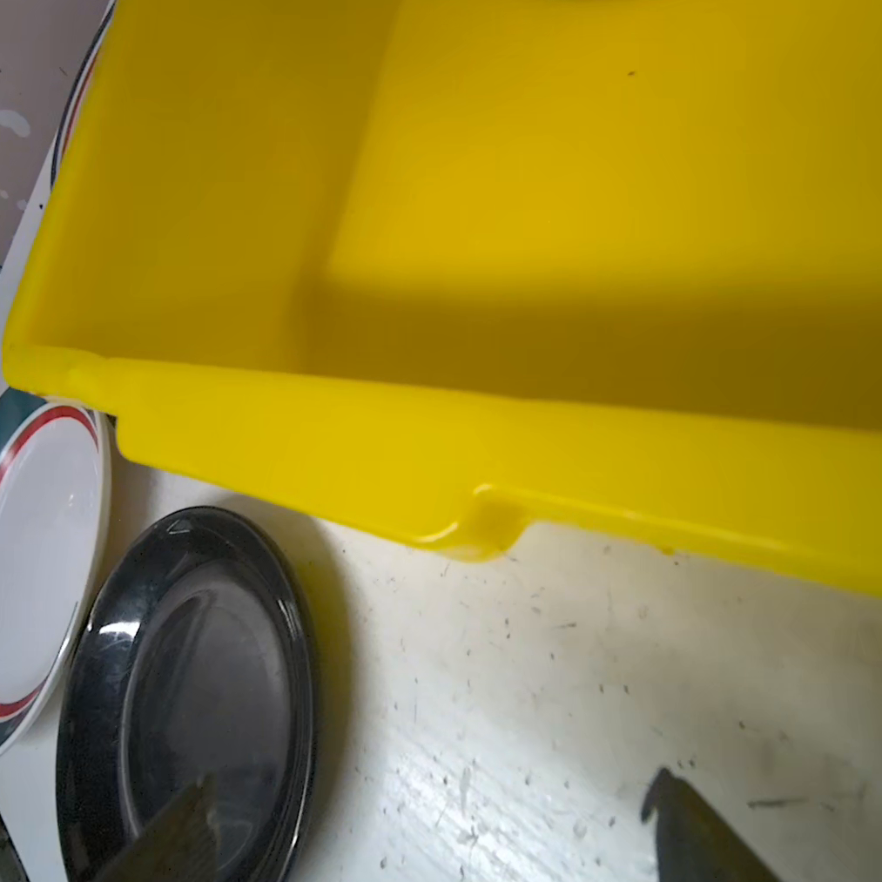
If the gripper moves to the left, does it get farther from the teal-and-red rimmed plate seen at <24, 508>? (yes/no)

no

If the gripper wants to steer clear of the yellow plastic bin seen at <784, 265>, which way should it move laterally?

left

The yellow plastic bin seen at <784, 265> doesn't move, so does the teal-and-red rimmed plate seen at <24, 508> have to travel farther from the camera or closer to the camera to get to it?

closer

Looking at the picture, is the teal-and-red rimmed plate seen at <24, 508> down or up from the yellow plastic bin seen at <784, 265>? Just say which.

down

